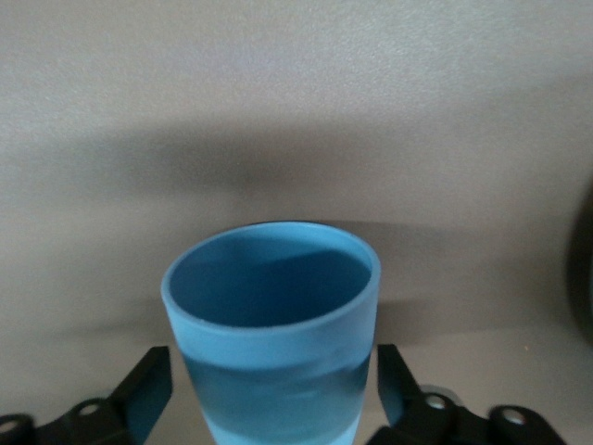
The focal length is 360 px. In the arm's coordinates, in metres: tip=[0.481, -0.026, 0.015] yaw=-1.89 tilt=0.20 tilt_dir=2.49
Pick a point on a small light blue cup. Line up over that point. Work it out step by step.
Small light blue cup: pixel (271, 301)
Going straight down, the gripper lands at: (275, 354)
Gap right in the picture ~ -0.003 m
Gap up in the picture ~ 0.018 m
Picture right, in the arm's axes = (cos(yaw), sin(yaw)) = (cos(-1.89), sin(-1.89)) = (-0.314, -0.949)
Picture up, in the arm's axes = (-sin(yaw), cos(yaw)) = (0.949, -0.314)
Move = gap right * picture right + gap up * picture up = -0.003 * (-0.314, -0.949) + 0.018 * (0.949, -0.314) = (0.018, -0.003) m
New position = tip + move = (0.481, -0.026) + (0.018, -0.003) = (0.499, -0.029) m
Distance to move = sqrt(0.018**2 + (-0.003)**2) = 0.018 m
Lined up to begin with (within 0.02 m)? 0.018 < 0.02, so yes
